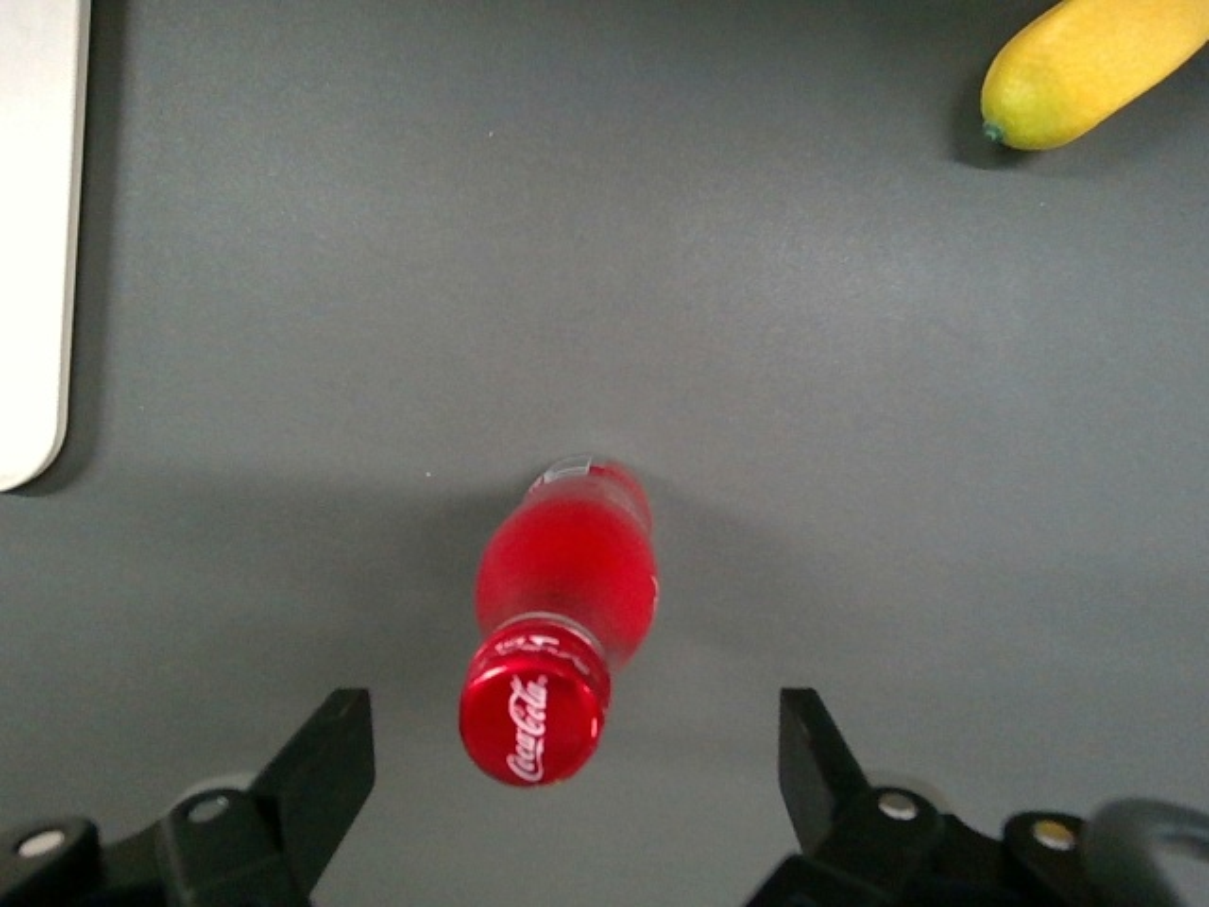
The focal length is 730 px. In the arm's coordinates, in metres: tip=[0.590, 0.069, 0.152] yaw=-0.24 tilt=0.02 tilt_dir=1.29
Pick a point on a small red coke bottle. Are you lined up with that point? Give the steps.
Small red coke bottle: at (569, 586)
Going straight down, the gripper lands at: (567, 704)
Error right in the picture ≈ 0.000 m
Error up in the picture ≈ 0.022 m
Picture right, in the arm's axes = (cos(yaw), sin(yaw)) = (cos(-0.24), sin(-0.24)) = (0.971, -0.238)
Picture up, in the arm's axes = (-sin(yaw), cos(yaw)) = (0.238, 0.971)
Move = error right × picture right + error up × picture up = 0.000 × (0.971, -0.238) + 0.022 × (0.238, 0.971) = (0.005, 0.021) m
Goal = tip + move = (0.590, 0.069) + (0.005, 0.021) = (0.595, 0.090) m
Length of the move = √(0.005² + 0.021²) = 0.022 m
Lined up (within 0.02 m)? 0.022 ≥ 0.02, so no
